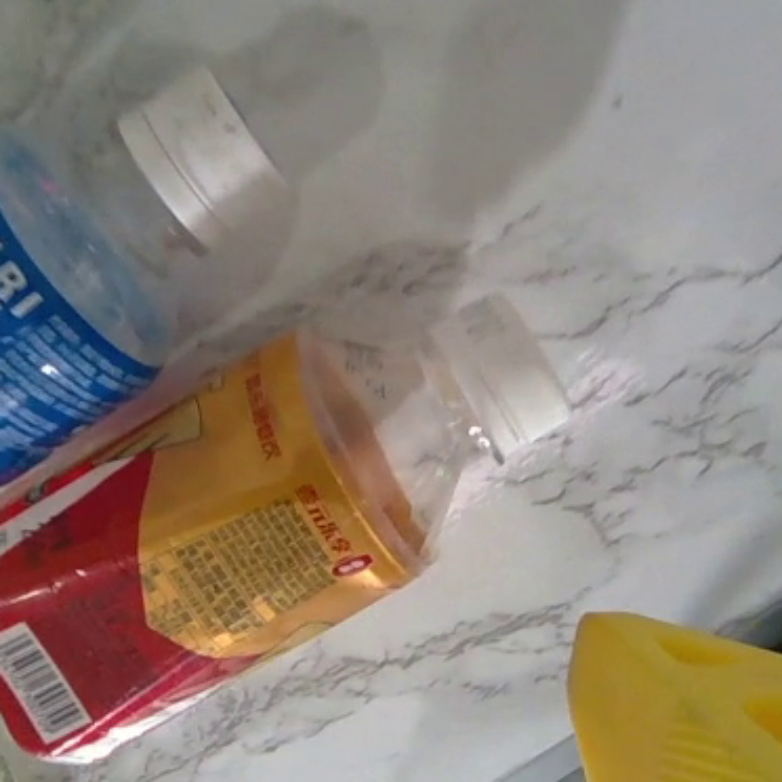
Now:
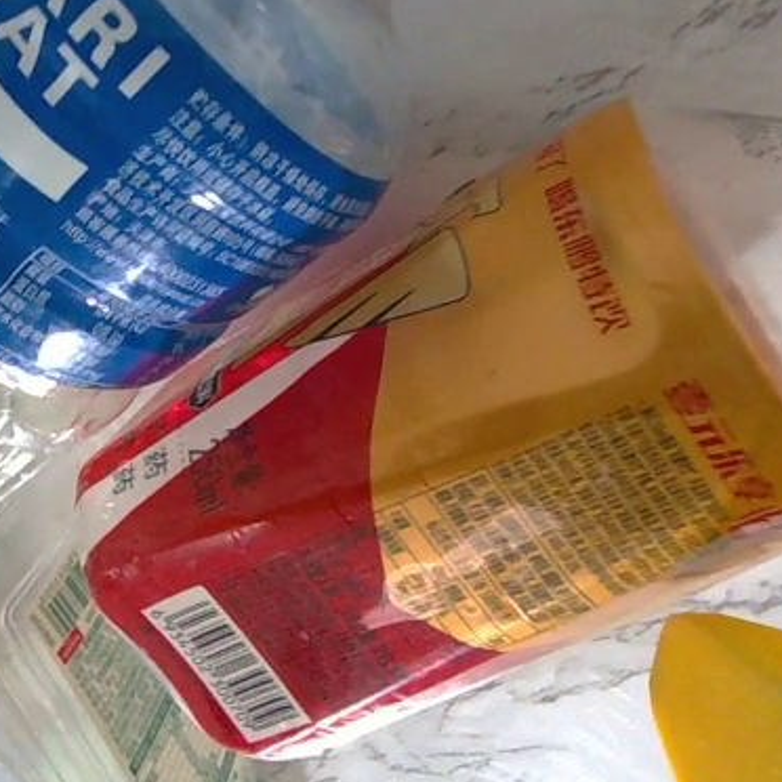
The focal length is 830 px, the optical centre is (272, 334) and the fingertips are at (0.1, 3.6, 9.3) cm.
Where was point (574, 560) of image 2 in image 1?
[253, 591]
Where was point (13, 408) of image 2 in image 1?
out of view
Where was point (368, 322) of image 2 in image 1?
[143, 450]
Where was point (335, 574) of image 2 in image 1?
[113, 609]
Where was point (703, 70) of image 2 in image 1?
[354, 311]
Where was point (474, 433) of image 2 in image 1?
[198, 515]
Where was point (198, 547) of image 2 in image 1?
[24, 595]
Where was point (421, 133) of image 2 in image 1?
[188, 336]
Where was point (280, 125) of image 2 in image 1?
[99, 336]
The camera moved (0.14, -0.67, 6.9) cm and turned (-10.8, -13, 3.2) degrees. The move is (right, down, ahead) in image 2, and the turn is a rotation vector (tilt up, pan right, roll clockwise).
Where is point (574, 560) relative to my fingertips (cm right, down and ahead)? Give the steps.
Match in image 1: (253, 591)
Lens distortion: small
Corrected for the turn = (253, 591) rotated by (10.8, 13, -3.2) degrees = (451, 426)
Shift in y = 426 - 560 = -134 px
Pixels from centre = 426 - 334 = 92 px
Depth = (focal length × move down - pixels from centre × move ahead) / shift = (830 × (-0.67) - 92 × 6.9) / (-134) = (-556.1 - 634.8) / (-134) = -1190.9 / (-134) = 8.9 cm
Right of the camera = (x - centre x) × depth / focal length = (574 - 272) × 8.9 / 830 = 3.2 cm
Down from the camera = (y - centre y) × depth / focal length = (560 - 334) × 8.9 / 830 = 2.4 cm
From the fingertips = (right, down, depth) - fingertips = (3.2, 2.4, 8.9) - (0.1, 3.6, 9.3) = (3.1, -1.2, -0.4) cm
If I closed now, would that point be between the fingertips? maybe
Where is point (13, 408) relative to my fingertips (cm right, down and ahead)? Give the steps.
Match in image 1: out of view, so can't triangulate
Depth ≈ 11.0 cm
Right of the camera = (x - centre x) × depth / focal length = (13 - 272) × 11.0 / 830 = -3.4 cm
Down from the camera = (y - centre y) × depth / focal length = (408 - 334) × 11.0 / 830 = 1.0 cm
From the fingertips = (right, down, depth) - fingertips = (-3.4, 1.0, 11.0) - (0.1, 3.6, 9.3) = (-3.5, -2.6, 1.7) cm
If I closed now, would that point be between the fingertips? no
